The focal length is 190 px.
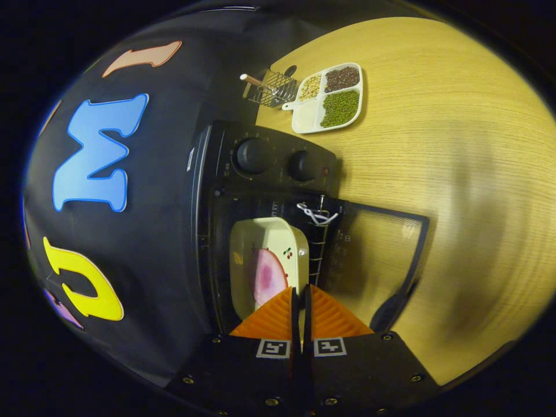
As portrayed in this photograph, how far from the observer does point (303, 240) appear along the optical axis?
14.0cm

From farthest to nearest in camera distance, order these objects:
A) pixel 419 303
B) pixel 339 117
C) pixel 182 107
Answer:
pixel 182 107
pixel 339 117
pixel 419 303

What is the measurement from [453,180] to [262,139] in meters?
0.210

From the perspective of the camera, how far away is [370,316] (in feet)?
0.600

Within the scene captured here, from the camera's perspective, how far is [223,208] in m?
0.175

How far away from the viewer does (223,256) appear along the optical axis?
0.620 feet

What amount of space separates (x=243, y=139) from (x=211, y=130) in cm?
3.5

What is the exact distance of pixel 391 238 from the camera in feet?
0.550

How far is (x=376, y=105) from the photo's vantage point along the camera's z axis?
0.195 m

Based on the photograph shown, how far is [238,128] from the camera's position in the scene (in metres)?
0.165

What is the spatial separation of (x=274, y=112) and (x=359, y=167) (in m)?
0.297

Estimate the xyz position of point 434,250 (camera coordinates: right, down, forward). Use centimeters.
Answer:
(16.9, 5.2, 14.4)

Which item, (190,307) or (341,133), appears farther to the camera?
(190,307)

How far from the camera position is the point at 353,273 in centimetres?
20.8

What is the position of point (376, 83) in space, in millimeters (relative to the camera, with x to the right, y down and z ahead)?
(139, -218, 187)

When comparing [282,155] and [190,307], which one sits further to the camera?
[190,307]

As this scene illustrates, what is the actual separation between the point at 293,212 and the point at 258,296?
0.405 feet

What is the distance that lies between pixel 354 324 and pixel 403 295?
10.9 cm

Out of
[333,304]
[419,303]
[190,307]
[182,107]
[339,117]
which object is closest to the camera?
[333,304]

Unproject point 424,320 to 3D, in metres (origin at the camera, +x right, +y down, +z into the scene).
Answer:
(0.175, 0.158, 0.131)

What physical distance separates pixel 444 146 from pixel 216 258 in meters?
0.286

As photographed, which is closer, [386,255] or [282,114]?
[386,255]

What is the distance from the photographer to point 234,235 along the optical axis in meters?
0.195
